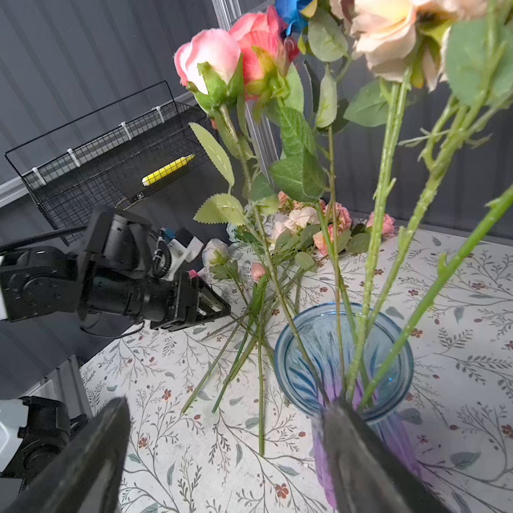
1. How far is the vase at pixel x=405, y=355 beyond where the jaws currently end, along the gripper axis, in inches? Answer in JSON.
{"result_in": 3.5}
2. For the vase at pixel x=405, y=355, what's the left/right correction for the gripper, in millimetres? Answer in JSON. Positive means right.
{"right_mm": 129}
